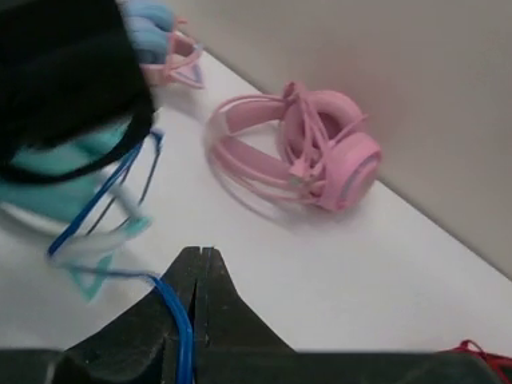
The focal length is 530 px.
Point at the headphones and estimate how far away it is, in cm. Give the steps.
Pixel: (325, 167)
Opposite edges: (207, 128), (379, 158)
Size in pixels = √((379 - 207)² + (158 - 128)²) = 175 px
Actual size ≈ 21.0 cm
Distance = focal length × actual size / size in pixels = 530 × 21.0 / 175 = 63.6 cm
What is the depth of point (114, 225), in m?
0.415
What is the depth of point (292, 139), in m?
0.695
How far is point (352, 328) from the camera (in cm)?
57.4
